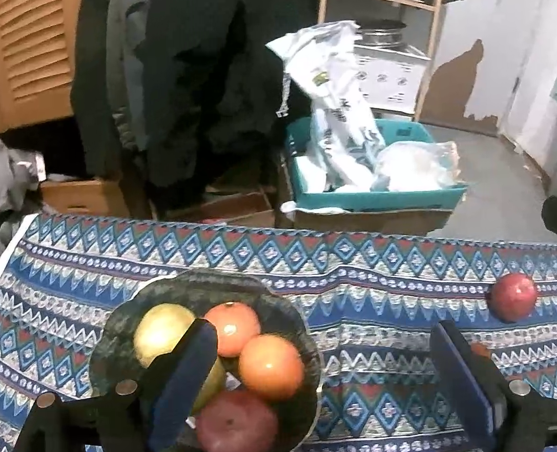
- From the camera, how far is the surface at (57, 271)? In cm, please. Roughly is fine. Return JSON.
- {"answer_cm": 39}
- How far do you reckon the dark bowl near (129, 317) is from the patterned tablecloth near (375, 445)? In cm, please. Roughly is fine. Return JSON.
- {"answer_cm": 29}
- I'd like to know which is nearer the camera: the red apple near (237, 427) or the surface at (161, 431). Return JSON.
- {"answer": "surface at (161, 431)"}
- how far is the surface at (57, 271) from the red apple near (237, 427) in real life
In cm, please. Roughly is fine. Return JSON.
- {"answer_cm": 37}
- Give the 3D distance separating the surface at (57, 180) and the surface at (180, 296). In cm, please. Roughly is fine. Return JSON.
- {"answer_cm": 75}
- Which of the two, the patterned tablecloth near (375, 445) or the dark bowl near (129, 317), is further from the camera? Return JSON.
- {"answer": "dark bowl"}
